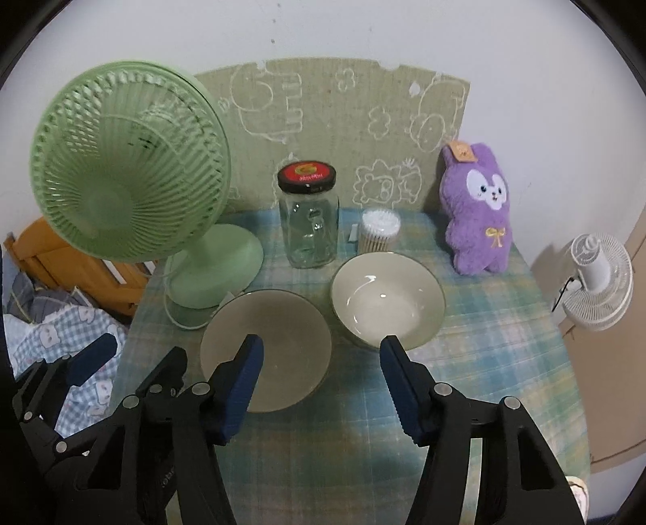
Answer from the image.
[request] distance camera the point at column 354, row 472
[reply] The camera is 8 in from the point at column 354, row 472.
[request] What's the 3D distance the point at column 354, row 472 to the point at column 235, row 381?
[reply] It's about 8 in.
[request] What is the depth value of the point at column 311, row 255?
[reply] That's 13 in.
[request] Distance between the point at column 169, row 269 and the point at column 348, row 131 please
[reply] Roughly 14 in in a straight line.
